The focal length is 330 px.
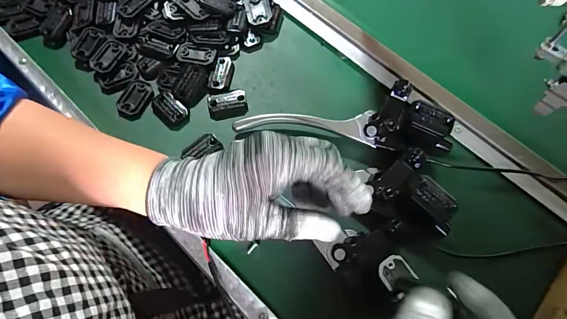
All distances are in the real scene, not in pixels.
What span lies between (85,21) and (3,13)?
0.371ft

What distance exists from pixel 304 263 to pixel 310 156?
0.436ft

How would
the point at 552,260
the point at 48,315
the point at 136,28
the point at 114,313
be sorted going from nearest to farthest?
the point at 48,315 < the point at 114,313 < the point at 552,260 < the point at 136,28

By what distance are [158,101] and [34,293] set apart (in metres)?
0.227

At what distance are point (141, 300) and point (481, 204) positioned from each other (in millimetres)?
339

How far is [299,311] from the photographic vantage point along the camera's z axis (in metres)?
0.291

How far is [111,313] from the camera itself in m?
0.214

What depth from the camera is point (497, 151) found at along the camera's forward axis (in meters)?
0.340

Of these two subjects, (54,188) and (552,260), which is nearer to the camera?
(54,188)

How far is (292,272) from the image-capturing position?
0.991ft

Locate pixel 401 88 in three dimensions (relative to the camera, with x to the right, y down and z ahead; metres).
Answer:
(0.116, -0.069, 0.324)

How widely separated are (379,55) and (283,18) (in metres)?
0.123

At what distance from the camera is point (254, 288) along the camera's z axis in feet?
0.974

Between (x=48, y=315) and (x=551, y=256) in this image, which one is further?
(x=551, y=256)

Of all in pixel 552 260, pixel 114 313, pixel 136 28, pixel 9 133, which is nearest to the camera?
pixel 114 313

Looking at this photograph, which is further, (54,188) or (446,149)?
(446,149)

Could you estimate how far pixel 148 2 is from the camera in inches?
15.29

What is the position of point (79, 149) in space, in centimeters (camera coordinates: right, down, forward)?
(-15.0, -0.8, 24.4)

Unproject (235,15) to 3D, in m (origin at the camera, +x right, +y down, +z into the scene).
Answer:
(-0.056, -0.166, 0.383)

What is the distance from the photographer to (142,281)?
0.336 m

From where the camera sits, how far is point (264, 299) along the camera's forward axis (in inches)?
11.57

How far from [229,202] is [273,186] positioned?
30mm

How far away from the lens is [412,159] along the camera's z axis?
299 millimetres
